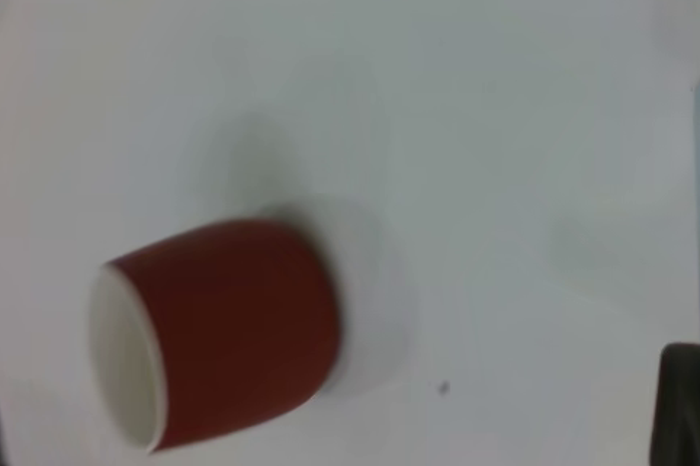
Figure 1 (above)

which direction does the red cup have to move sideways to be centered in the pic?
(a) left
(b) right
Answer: (b)
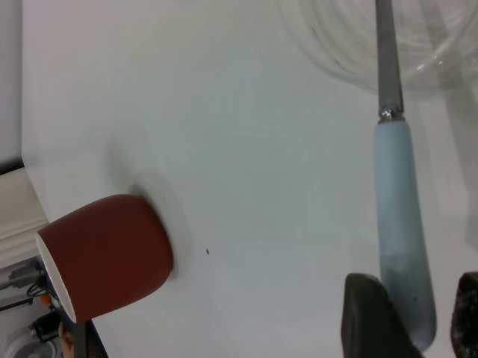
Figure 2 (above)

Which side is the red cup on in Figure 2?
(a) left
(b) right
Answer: (a)
